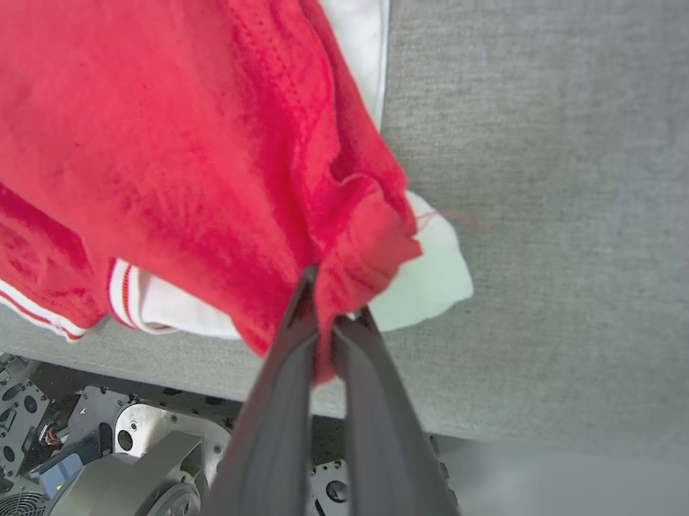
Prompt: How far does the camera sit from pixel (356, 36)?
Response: The depth is 11.3 centimetres.

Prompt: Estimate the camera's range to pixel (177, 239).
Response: Approximately 11.6 centimetres.

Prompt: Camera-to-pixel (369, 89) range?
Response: Estimated at 11.6 centimetres.

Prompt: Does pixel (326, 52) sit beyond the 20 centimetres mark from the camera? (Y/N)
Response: N

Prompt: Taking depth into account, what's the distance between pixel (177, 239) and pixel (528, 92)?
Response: Approximately 12.2 centimetres.

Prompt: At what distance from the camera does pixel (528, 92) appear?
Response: About 11.0 centimetres.

